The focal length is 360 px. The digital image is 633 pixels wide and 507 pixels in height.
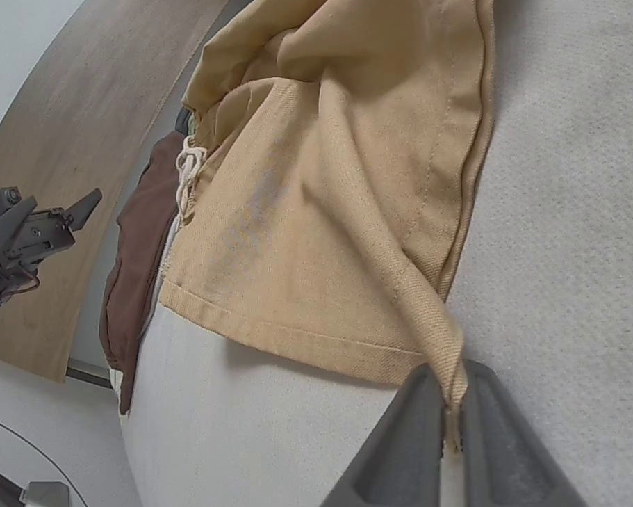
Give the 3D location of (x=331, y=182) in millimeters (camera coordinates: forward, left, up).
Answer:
(127, -5, 25)

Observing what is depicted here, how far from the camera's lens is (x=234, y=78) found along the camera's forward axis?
311mm

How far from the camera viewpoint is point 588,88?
0.067 metres

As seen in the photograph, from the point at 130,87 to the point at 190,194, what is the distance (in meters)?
0.799

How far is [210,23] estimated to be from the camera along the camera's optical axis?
1087 millimetres

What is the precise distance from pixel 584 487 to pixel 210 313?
16.3 centimetres

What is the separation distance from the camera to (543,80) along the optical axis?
0.079 meters

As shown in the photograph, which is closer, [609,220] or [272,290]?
[609,220]

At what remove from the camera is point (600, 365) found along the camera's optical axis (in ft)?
0.184

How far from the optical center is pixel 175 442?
0.281 metres

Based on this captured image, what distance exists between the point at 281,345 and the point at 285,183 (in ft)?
0.250

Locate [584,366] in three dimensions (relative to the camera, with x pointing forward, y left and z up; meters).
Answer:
(0.059, -0.051, -0.026)

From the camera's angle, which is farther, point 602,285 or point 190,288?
point 190,288

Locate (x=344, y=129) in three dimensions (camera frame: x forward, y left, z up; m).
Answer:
(0.134, -0.009, 0.047)

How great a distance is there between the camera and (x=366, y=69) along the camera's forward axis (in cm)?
14.4

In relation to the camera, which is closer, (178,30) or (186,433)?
(186,433)

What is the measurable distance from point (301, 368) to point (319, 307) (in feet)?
0.091

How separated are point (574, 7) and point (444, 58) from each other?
1.86 inches

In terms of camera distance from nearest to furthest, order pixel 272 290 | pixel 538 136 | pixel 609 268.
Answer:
pixel 609 268, pixel 538 136, pixel 272 290

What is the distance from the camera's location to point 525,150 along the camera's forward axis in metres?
0.082

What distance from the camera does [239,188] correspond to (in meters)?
0.192

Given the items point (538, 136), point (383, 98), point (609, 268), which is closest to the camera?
point (609, 268)

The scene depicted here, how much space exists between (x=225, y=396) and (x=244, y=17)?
0.246m
